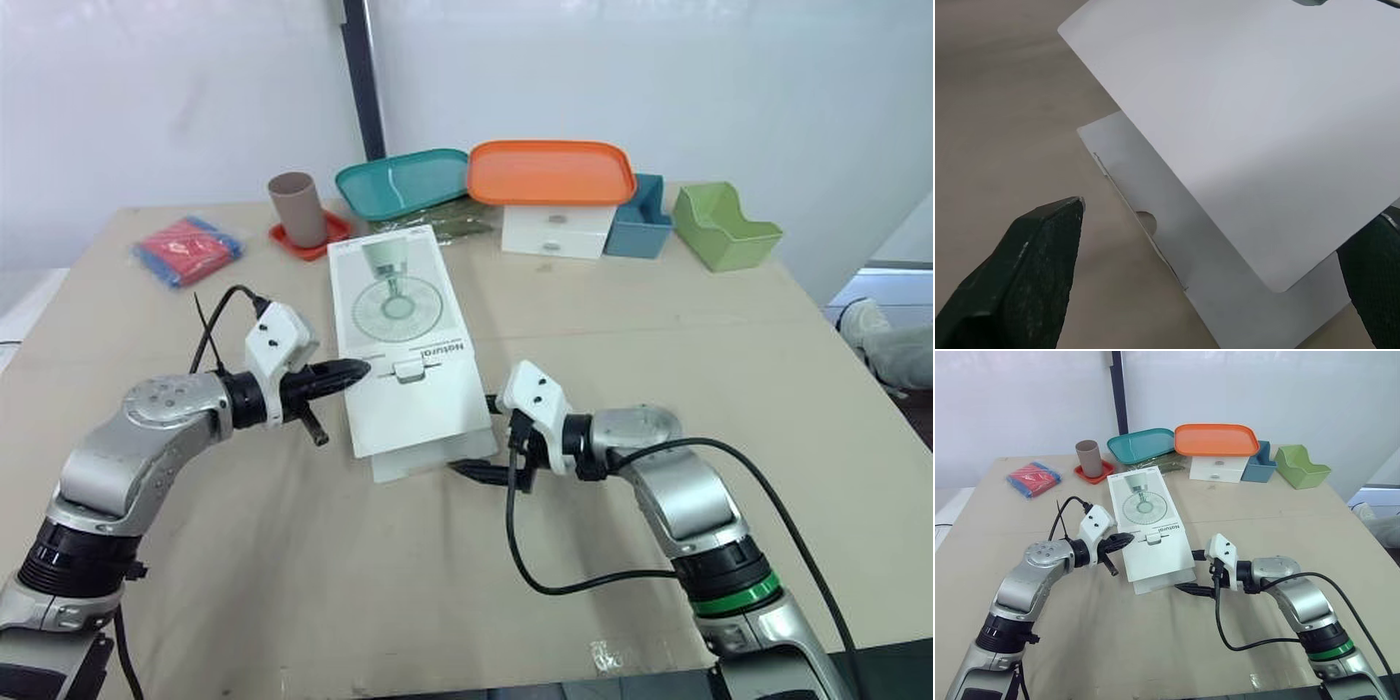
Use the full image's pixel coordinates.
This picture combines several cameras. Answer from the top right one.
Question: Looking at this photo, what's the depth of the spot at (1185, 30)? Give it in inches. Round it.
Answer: 5 inches.

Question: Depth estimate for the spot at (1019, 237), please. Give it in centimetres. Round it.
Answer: 7 centimetres.

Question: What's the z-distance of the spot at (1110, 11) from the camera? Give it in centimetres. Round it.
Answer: 15 centimetres.

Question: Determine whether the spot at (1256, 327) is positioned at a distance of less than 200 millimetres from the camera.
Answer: Yes.

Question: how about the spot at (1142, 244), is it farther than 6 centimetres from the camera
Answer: Yes.

